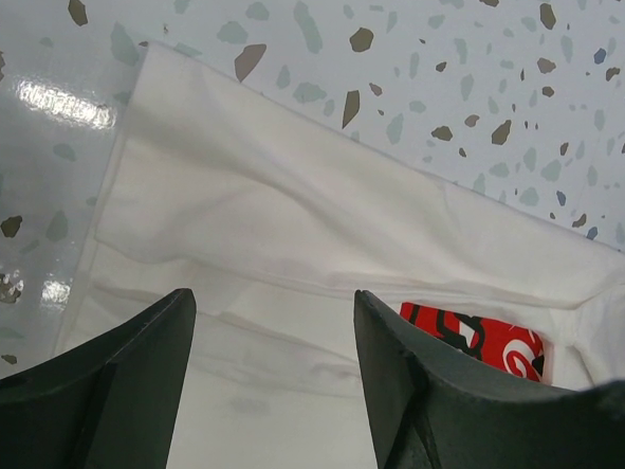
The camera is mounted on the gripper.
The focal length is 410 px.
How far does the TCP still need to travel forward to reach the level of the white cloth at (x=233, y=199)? 103 millimeters in the pointing direction.
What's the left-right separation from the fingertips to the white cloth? 30 millimeters to the left to line up with the white cloth.
